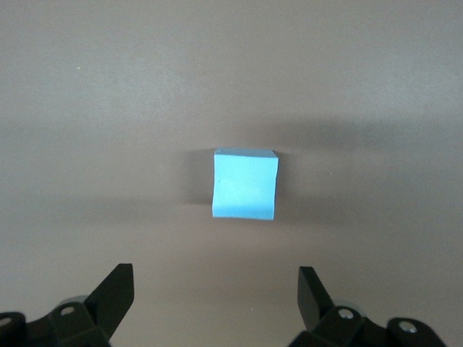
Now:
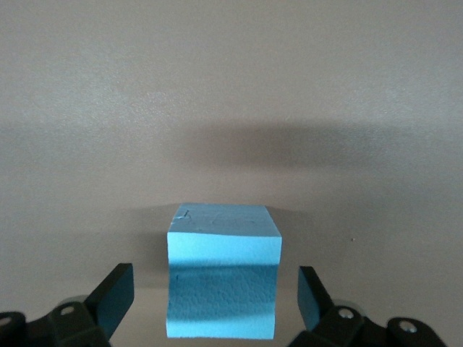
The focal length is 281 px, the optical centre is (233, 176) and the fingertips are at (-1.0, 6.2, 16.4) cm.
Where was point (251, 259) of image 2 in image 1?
[260, 171]
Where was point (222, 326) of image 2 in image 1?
[243, 210]
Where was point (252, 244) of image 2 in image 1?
[261, 162]
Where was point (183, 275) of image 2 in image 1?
[222, 180]
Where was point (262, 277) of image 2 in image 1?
[266, 181]
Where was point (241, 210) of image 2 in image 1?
[256, 151]
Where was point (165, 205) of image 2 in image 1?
[207, 149]
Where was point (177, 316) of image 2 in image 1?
[218, 203]
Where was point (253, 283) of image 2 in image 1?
[261, 184]
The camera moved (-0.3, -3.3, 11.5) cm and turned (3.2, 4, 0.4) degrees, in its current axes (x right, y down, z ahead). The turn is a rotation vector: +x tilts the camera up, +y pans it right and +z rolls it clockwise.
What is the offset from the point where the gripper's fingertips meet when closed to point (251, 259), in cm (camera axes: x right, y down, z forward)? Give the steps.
Same point in image 1: (260, 171)
Lens distortion: small
Corrected for the turn = (260, 171) rotated by (-3.2, -4, -0.4) degrees = (240, 187)
Parallax in y = 187 - 259 = -72 px
Pixels from centre = 187 - 176 = 11 px
Depth = (focal length × move down - pixels from centre × move ahead) / parallax = (281 × (-3.3) - 11 × 11.5) / (-72) = (-927.3 - 126.5) / (-72) = -1053.8 / (-72) = 14.6 cm
Right of the camera = (x - centre x) × depth / focal length = (251 - 233) × 14.6 / 281 = 0.9 cm
Down from the camera = (y - centre y) × depth / focal length = (259 - 176) × 14.6 / 281 = 4.3 cm
From the fingertips = (right, down, depth) - fingertips = (0.9, 4.3, 14.6) - (-1.0, 6.2, 16.4) = (1.9, -1.9, -1.8) cm
Between the fingers? no
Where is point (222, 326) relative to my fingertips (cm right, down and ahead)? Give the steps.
Same point in image 1: (243, 210)
Lens distortion: small
Corrected for the turn = (243, 210) rotated by (-3.2, -4, -0.4) degrees = (224, 226)
Parallax in y = 226 - 326 = -100 px
Pixels from centre = 226 - 176 = 50 px
Depth = (focal length × move down - pixels from centre × move ahead) / parallax = (281 × (-3.3) - 50 × 11.5) / (-100) = (-927.3 - 575) / (-100) = -1502.3 / (-100) = 15.0 cm
Right of the camera = (x - centre x) × depth / focal length = (222 - 233) × 15.0 / 281 = -0.6 cm
Down from the camera = (y - centre y) × depth / focal length = (326 - 176) × 15.0 / 281 = 8.0 cm
From the fingertips = (right, down, depth) - fingertips = (-0.6, 8.0, 15.0) - (-1.0, 6.2, 16.4) = (0.4, 1.8, -1.4) cm
Between the fingers? maybe
